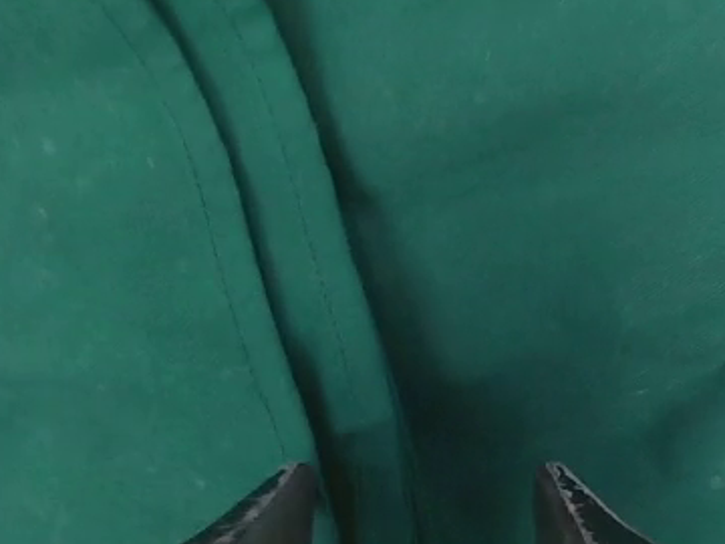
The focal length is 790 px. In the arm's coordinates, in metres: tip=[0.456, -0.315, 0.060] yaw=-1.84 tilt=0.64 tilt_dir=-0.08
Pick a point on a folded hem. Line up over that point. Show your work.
Folded hem: at (379, 538)
Going straight down, the gripper lands at: (439, 443)
Offset right in the image ≈ -0.010 m
Offset up in the image ≈ -0.015 m
Image right, in the arm's axes = (cos(yaw), sin(yaw)) = (cos(-1.84), sin(-1.84)) = (-0.266, -0.964)
Image up, in the arm's axes = (-sin(yaw), cos(yaw)) = (0.964, -0.266)
Move = offset right * image right + offset up * image up = -0.010 * (-0.266, -0.964) + (-0.015) * (0.964, -0.266) = (-0.012, 0.014) m
Target = tip + move = (0.456, -0.315) + (-0.012, 0.014) = (0.444, -0.301) m
Length of the move = sqrt((-0.012)^2 + 0.014^2) = 0.018 m
Lined up before moving (within 0.02 m)? 0.018 < 0.02, so yes
